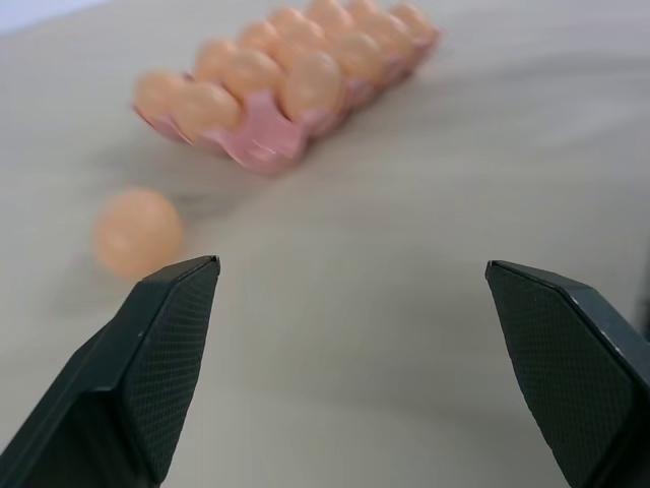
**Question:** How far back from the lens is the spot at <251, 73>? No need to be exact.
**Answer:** approx. 25cm

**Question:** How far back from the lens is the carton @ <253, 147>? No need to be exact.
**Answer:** approx. 24cm

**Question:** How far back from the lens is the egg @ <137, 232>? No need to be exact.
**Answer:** approx. 18cm

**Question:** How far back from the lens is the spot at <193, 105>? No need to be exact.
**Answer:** approx. 24cm

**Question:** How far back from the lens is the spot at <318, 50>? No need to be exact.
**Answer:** approx. 27cm

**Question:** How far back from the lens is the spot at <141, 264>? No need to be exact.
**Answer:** approx. 18cm

